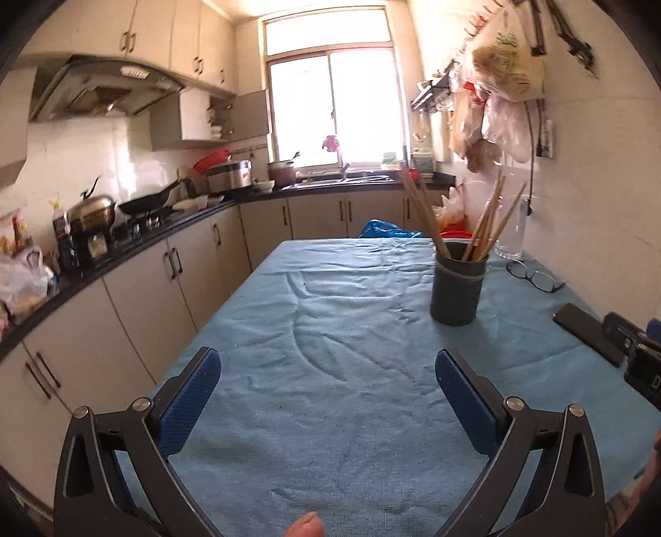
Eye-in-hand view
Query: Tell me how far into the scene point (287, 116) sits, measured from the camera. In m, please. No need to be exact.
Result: About 1.89 m.
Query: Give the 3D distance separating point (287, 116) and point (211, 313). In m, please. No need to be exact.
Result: About 1.72 m.
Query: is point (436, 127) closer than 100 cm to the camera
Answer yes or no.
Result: No.
